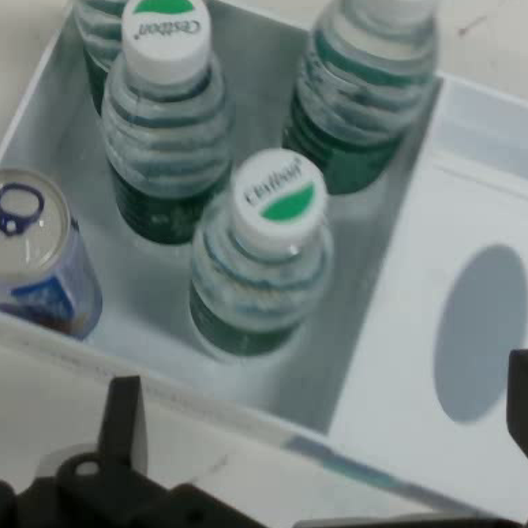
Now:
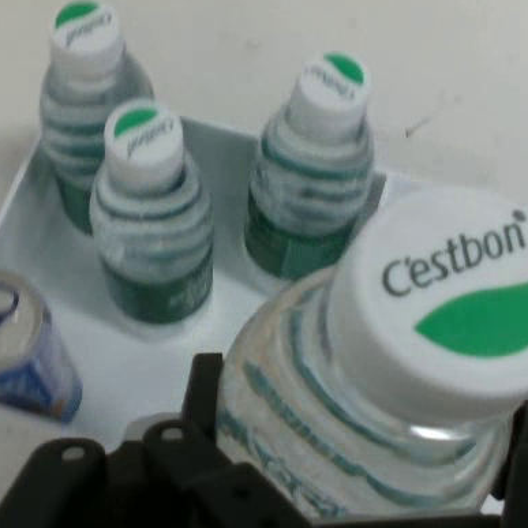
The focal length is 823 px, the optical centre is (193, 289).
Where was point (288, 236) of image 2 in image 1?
[334, 145]
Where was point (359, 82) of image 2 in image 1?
out of view
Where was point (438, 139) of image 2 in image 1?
[495, 41]
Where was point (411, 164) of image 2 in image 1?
[464, 68]
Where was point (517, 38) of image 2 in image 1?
out of view
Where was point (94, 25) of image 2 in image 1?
out of view
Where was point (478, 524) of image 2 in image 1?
on the gripper
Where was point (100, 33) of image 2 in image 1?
out of view
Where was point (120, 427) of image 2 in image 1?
[142, 339]
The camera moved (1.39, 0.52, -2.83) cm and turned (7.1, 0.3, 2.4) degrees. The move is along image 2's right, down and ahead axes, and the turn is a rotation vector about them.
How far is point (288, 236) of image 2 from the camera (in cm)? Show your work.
In image 1: (334, 145)
Lens distortion: small
Without the rotation = (334, 145) rotated by (-7.1, -0.3, -2.4) degrees = (324, 243)
Disparity in x = 324 - 288 = 36 px
Pixels from centre = 324 - 193 = 131 px
Depth = (focal length × move right - pixels from centre × move ahead) / disparity = (823 × 1.39 - 131 × (-2.83)) / 36 = (1143.97 - (-370.73)) / 36 = 1514.7 / 36 = 42.1 cm
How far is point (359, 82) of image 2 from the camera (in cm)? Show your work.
In image 1: out of view, so can't triangulate
Depth ≈ 34.2 cm
